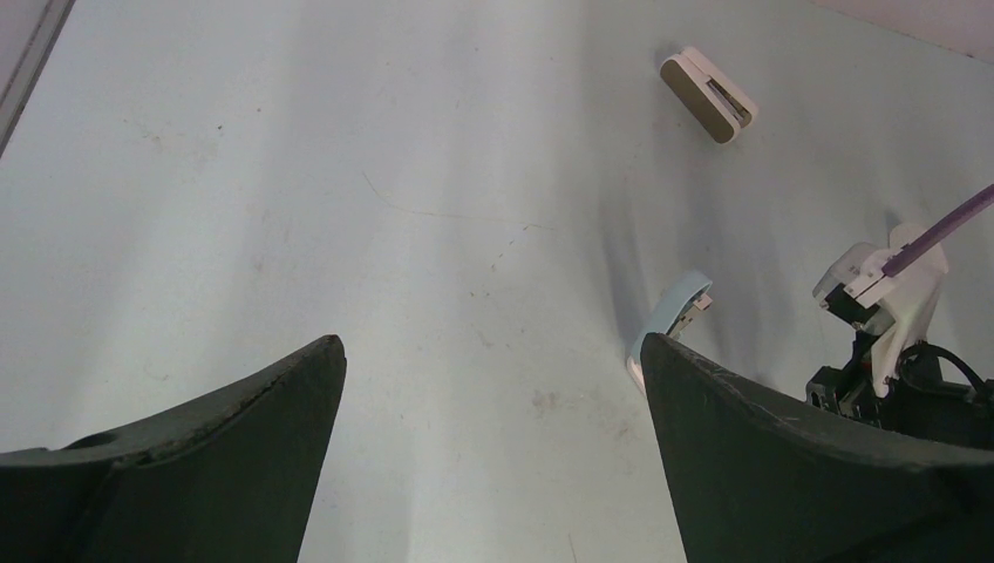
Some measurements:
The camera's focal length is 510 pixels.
The stapler near <722, 108> less wide than 8.7 centimetres? Yes or no?
Answer: yes
What is the longest dimension of the stapler near <722, 108>?
Answer: approx. 9.9 centimetres
